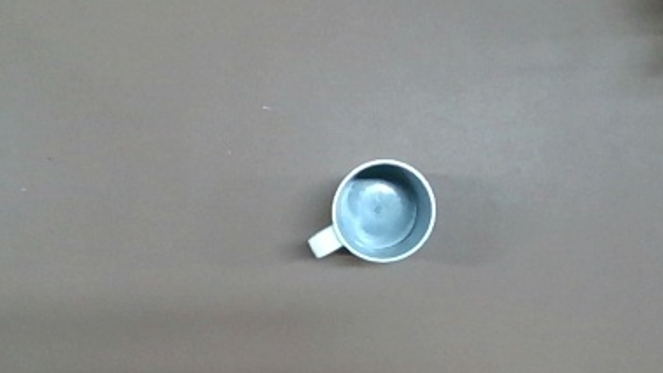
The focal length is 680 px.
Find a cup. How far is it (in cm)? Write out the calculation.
Location: (385, 207)
Endpoints: (333, 207), (434, 214)
Size in pixels = √((434 − 333)² + (214 − 207)²) = 101 px
Physical size ≈ 8.7 cm
Distance = focal length × physical size / size in pixels = 680 × 8.7 / 101 = 58.6 cm
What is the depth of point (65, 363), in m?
0.647
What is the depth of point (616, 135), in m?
0.620
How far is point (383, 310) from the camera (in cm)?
63.9
